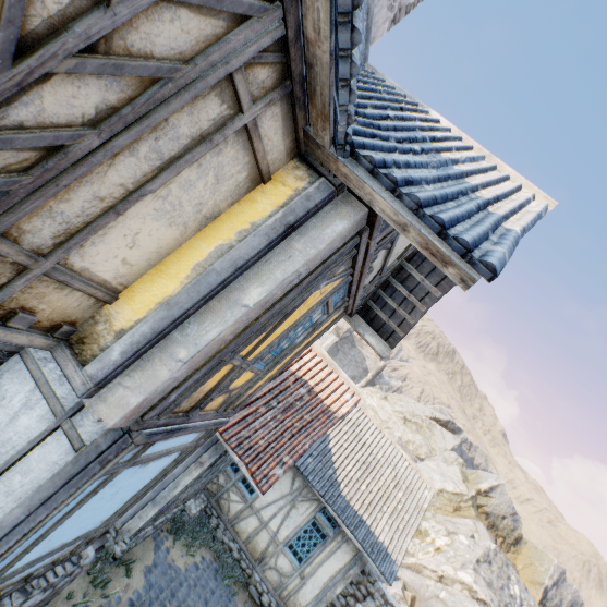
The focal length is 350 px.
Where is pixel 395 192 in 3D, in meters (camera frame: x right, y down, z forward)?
(0.75, -0.91, 2.81)

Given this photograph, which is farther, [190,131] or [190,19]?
[190,131]

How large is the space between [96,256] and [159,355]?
97cm

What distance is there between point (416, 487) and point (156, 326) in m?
13.1

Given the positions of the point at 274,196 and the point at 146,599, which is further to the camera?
the point at 146,599

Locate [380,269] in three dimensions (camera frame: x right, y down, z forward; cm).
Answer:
(129, -57, 577)

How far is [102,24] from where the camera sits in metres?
1.55

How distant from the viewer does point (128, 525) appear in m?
7.63

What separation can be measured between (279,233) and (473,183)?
99.1 inches

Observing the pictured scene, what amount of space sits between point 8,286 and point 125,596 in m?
7.84

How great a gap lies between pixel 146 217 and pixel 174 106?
90cm

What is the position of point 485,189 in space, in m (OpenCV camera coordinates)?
(2.28, -1.44, 4.31)

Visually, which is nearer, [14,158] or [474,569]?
[14,158]

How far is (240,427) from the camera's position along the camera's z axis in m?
7.87

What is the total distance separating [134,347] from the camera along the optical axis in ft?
9.77

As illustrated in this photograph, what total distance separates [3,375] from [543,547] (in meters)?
87.1

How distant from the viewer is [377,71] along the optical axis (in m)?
6.17

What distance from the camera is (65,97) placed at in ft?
5.61

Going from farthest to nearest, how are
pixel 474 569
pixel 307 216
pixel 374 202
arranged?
1. pixel 474 569
2. pixel 307 216
3. pixel 374 202

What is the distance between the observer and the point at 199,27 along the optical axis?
1.89m

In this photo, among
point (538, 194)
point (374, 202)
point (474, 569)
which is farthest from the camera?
point (474, 569)

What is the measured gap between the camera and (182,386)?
3293mm

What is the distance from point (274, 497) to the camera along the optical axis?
1175 cm
